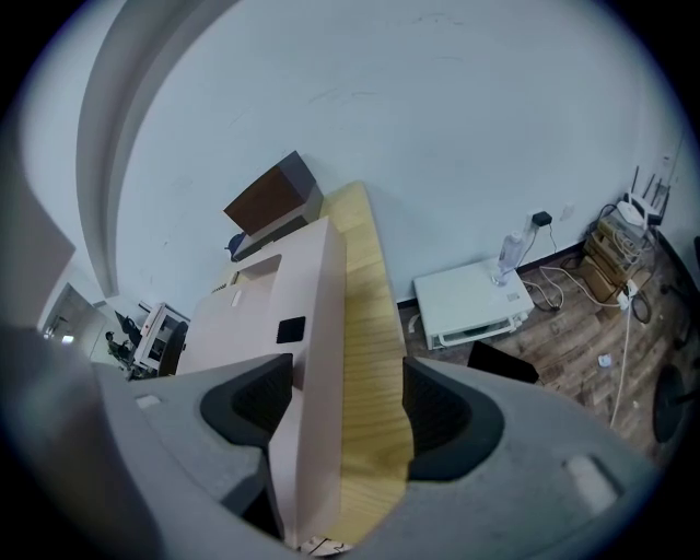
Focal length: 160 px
Prompt: Give me the range from the camera to point column 282, row 136.
Response: 31.5 centimeters

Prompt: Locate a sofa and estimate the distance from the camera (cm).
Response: Not in this picture

Prompt: the depth at point column 219, row 154?
Response: 32.4 centimeters

Prompt: Find a white box. Give the pixel, then the depth in cm.
Response: column 481, row 301, 52.4 centimeters

